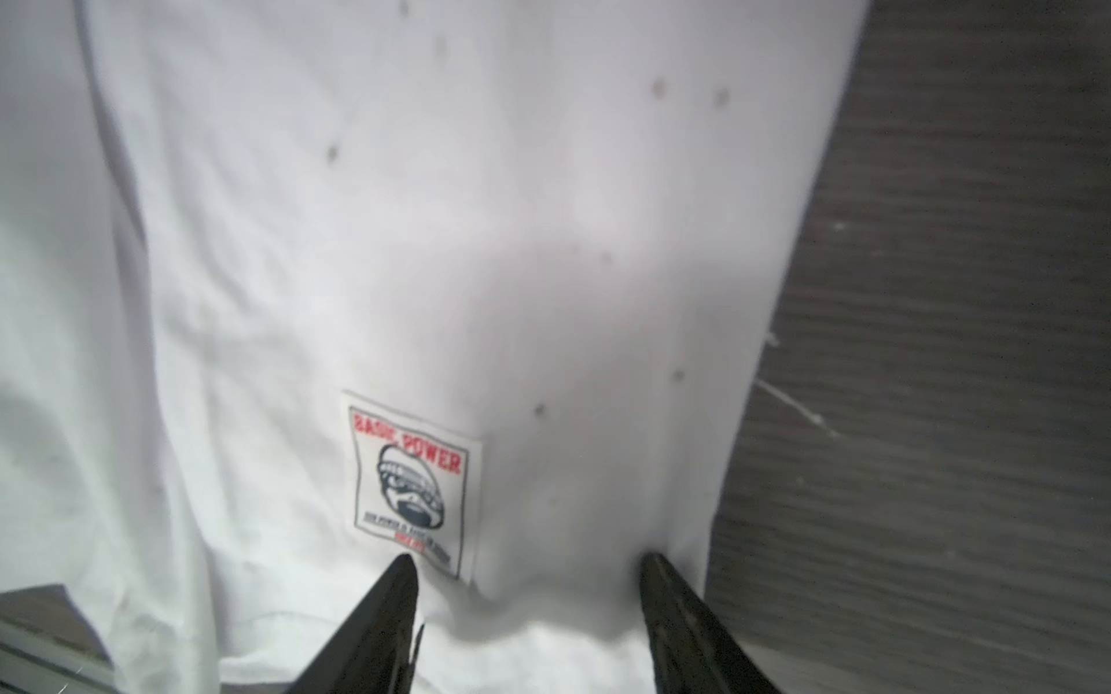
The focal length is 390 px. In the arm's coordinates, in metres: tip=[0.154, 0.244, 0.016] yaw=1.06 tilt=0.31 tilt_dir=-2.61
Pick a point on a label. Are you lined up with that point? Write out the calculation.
Label: pixel (415, 487)
Going straight down, the gripper lands at: (532, 568)
Error right in the image ≈ -0.029 m
Error up in the image ≈ 0.018 m
Image right, in the arm's axes = (cos(yaw), sin(yaw)) = (cos(1.06), sin(1.06)) = (0.489, 0.872)
Image up, in the arm's axes = (-sin(yaw), cos(yaw)) = (-0.872, 0.489)
Move = error right × image right + error up × image up = -0.029 × (0.489, 0.872) + 0.018 × (-0.872, 0.489) = (-0.030, -0.016) m
Goal = tip + move = (0.154, 0.244) + (-0.030, -0.016) = (0.124, 0.228) m
Length of the move = √((-0.030)² + (-0.016)²) = 0.034 m
Lined up (within 0.02 m)? 0.034 ≥ 0.02, so no
